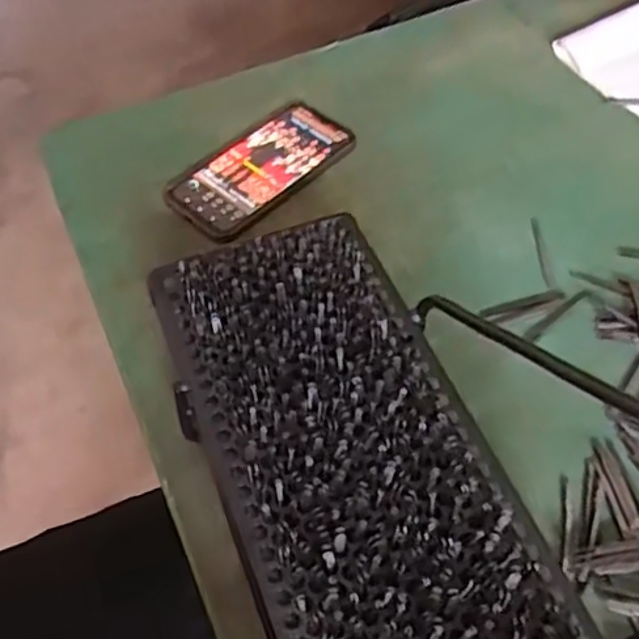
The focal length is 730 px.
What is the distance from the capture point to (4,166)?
1506mm

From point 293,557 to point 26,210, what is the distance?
124.6cm

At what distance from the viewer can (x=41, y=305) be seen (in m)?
1.342

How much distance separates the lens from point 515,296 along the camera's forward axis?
21.70 inches

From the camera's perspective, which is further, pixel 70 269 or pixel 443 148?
pixel 70 269

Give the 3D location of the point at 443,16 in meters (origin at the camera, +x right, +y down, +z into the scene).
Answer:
(0.123, -0.304, 0.762)

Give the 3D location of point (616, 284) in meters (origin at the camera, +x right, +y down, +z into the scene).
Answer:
(0.219, -0.025, 0.561)

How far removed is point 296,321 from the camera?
0.440 m

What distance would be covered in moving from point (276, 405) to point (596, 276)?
292mm

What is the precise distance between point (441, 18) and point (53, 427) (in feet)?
2.750

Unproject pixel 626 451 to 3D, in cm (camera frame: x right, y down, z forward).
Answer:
(19.4, 8.4, 47.4)

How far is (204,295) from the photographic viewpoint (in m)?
0.454

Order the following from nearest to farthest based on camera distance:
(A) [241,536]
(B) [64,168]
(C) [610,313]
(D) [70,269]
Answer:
1. (A) [241,536]
2. (C) [610,313]
3. (B) [64,168]
4. (D) [70,269]

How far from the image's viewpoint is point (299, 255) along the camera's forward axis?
0.471m

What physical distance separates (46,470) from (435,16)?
87.0cm

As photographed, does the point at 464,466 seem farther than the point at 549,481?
No

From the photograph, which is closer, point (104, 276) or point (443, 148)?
point (104, 276)

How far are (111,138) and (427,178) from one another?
0.290m

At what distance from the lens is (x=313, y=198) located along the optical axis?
603 mm

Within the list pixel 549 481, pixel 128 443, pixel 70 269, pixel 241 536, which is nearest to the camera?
pixel 241 536

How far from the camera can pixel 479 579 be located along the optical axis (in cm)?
35.0

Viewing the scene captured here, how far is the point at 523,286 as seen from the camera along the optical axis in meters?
0.554

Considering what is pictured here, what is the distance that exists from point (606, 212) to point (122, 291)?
0.387 metres
